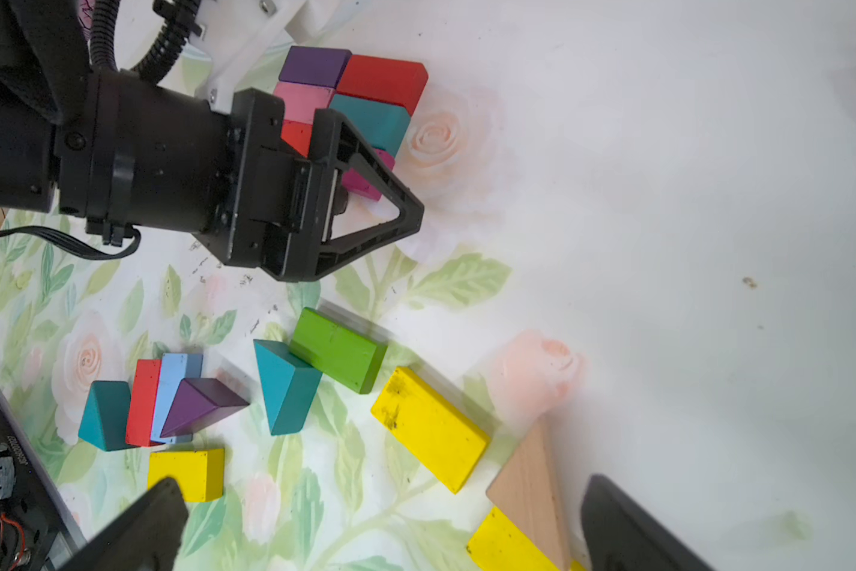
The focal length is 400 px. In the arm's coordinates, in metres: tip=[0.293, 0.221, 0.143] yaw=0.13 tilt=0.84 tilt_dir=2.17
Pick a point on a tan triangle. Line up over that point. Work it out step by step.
Tan triangle: pixel (525, 486)
Spot straight below the gripper: (498, 432)
Offset right in the picture ~ 0.016 m
Offset up in the picture ~ -0.017 m
Picture right, in the arm's axes = (cos(yaw), sin(yaw)) = (cos(0.13), sin(0.13)) = (0.992, 0.130)
Picture up, in the arm's axes = (-sin(yaw), cos(yaw)) = (-0.130, 0.992)
Move = offset right * picture right + offset up * picture up = 0.016 * (0.992, 0.130) + (-0.017) * (-0.130, 0.992) = (0.018, -0.015) m
Target = tip + move = (0.293, 0.221) + (0.018, -0.015) = (0.311, 0.206) m
Distance to move = sqrt(0.018**2 + (-0.015)**2) = 0.023 m
Lined up to begin with (within 0.02 m)? 0.023 >= 0.02, so no
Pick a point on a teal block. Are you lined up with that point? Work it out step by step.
Teal block: pixel (289, 378)
Spot straight below the gripper: (498, 432)
Offset right in the picture ~ -0.113 m
Offset up in the picture ~ 0.025 m
Picture right, in the arm's axes = (cos(yaw), sin(yaw)) = (cos(0.13), sin(0.13)) = (0.992, 0.130)
Picture up, in the arm's axes = (-sin(yaw), cos(yaw)) = (-0.130, 0.992)
Move = offset right * picture right + offset up * picture up = -0.113 * (0.992, 0.130) + 0.025 * (-0.130, 0.992) = (-0.115, 0.010) m
Target = tip + move = (0.293, 0.221) + (-0.115, 0.010) = (0.178, 0.231) m
Distance to move = sqrt((-0.115)**2 + 0.010**2) = 0.115 m
Lined up (within 0.02 m)? 0.115 >= 0.02, so no
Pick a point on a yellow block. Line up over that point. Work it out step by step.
Yellow block: pixel (413, 410)
Spot straight below the gripper: (498, 432)
Offset right in the picture ~ -0.041 m
Offset up in the picture ~ 0.009 m
Picture right, in the arm's axes = (cos(yaw), sin(yaw)) = (cos(0.13), sin(0.13)) = (0.992, 0.130)
Picture up, in the arm's axes = (-sin(yaw), cos(yaw)) = (-0.130, 0.992)
Move = offset right * picture right + offset up * picture up = -0.041 * (0.992, 0.130) + 0.009 * (-0.130, 0.992) = (-0.042, 0.004) m
Target = tip + move = (0.293, 0.221) + (-0.042, 0.004) = (0.251, 0.225) m
Distance to move = sqrt((-0.042)**2 + 0.004**2) = 0.042 m
Lined up to begin with (within 0.02 m)? 0.042 >= 0.02, so no
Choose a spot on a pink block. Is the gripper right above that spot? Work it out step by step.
Pink block: pixel (317, 95)
Spot straight below the gripper: (498, 432)
Offset right in the picture ~ -0.115 m
Offset up in the picture ~ 0.216 m
Picture right, in the arm's axes = (cos(yaw), sin(yaw)) = (cos(0.13), sin(0.13)) = (0.992, 0.130)
Picture up, in the arm's axes = (-sin(yaw), cos(yaw)) = (-0.130, 0.992)
Move = offset right * picture right + offset up * picture up = -0.115 * (0.992, 0.130) + 0.216 * (-0.130, 0.992) = (-0.142, 0.199) m
Target = tip + move = (0.293, 0.221) + (-0.142, 0.199) = (0.151, 0.420) m
Distance to move = sqrt((-0.142)**2 + 0.199**2) = 0.244 m
Lined up (within 0.02 m)? 0.244 >= 0.02, so no
